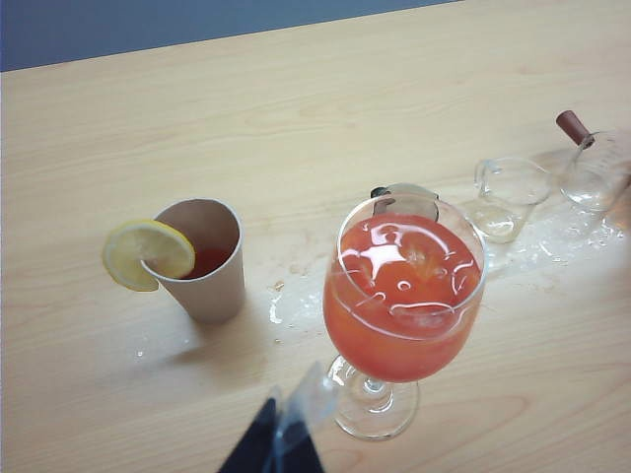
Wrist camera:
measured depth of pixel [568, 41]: 0.64 m
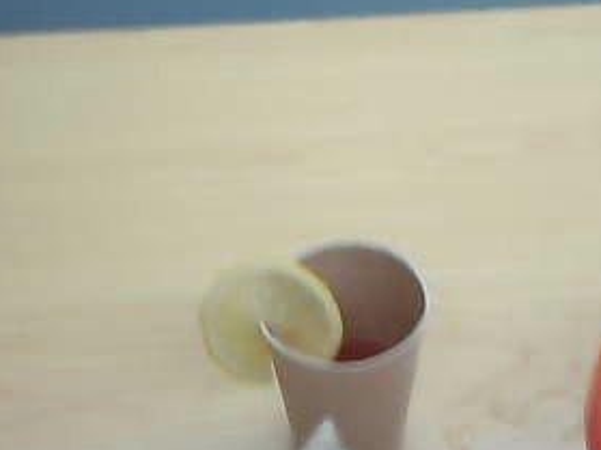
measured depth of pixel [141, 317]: 0.55 m
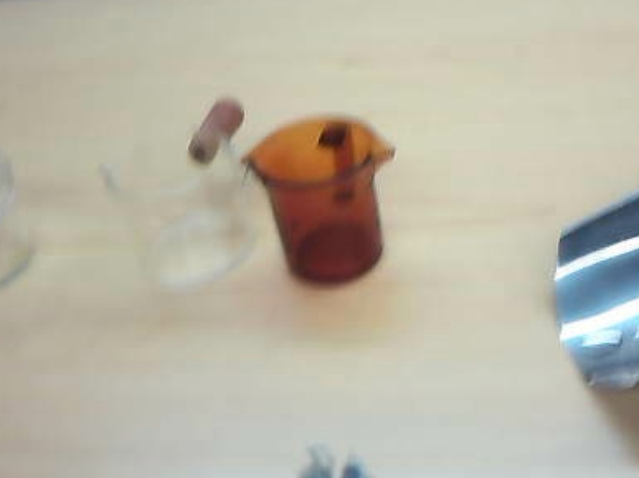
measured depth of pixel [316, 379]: 0.32 m
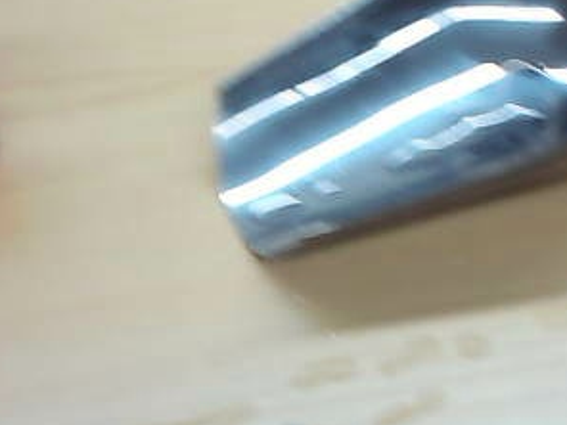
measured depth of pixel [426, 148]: 0.28 m
